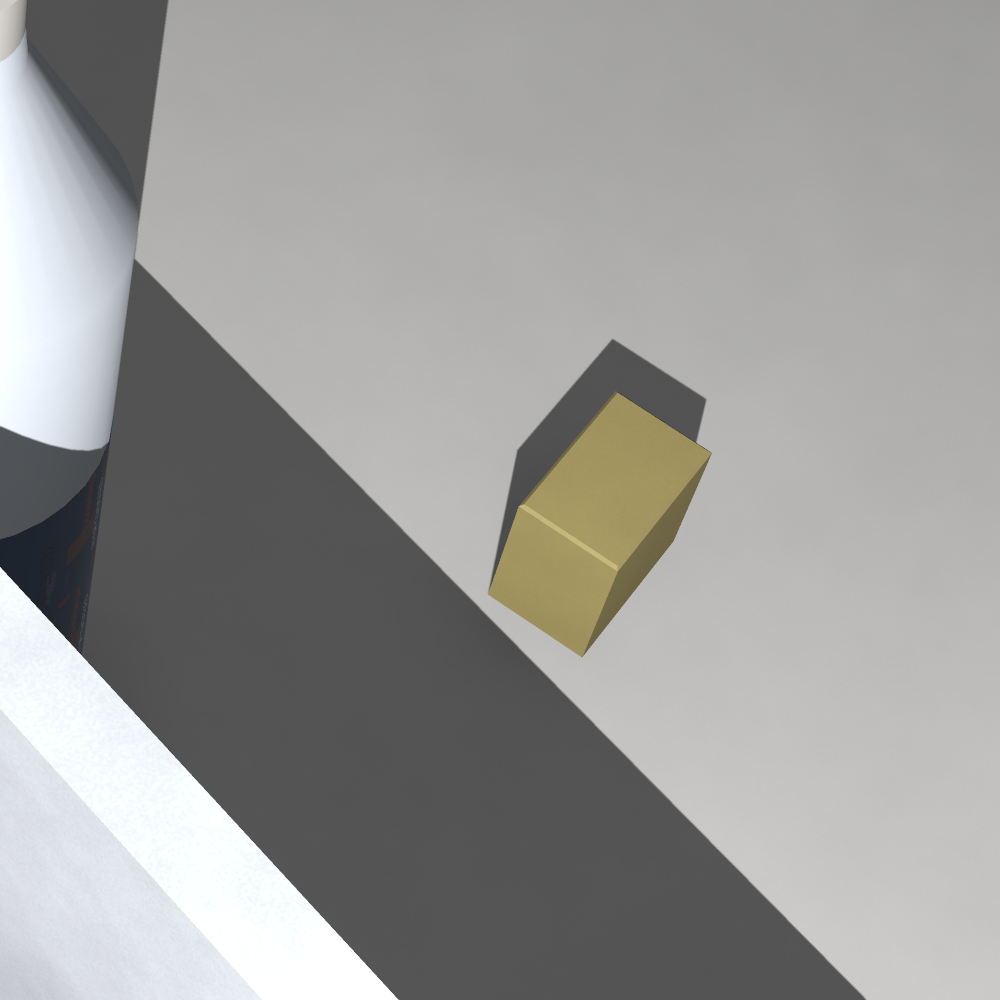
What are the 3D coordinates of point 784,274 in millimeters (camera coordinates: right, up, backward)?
(99, 79, -1005)

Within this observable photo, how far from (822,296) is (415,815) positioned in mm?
257

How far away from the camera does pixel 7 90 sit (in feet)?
2.016

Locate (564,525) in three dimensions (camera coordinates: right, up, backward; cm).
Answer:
(1.9, -0.8, -86.4)

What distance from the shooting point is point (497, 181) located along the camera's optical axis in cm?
100.4

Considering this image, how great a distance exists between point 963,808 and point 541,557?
0.155 m

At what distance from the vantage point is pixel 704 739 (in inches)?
35.21

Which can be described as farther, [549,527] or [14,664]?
[549,527]

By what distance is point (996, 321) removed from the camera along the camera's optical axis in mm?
1011

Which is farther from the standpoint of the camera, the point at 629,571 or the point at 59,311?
the point at 629,571

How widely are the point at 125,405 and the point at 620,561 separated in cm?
17.5

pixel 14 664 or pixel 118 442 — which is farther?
pixel 118 442

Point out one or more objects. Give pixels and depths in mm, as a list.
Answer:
- block (598,523): 867 mm

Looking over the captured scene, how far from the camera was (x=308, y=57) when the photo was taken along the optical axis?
1019 mm

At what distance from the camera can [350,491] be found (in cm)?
92.1

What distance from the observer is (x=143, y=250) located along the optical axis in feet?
3.145

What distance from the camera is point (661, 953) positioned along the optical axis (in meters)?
0.851

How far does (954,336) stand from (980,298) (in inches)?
0.85
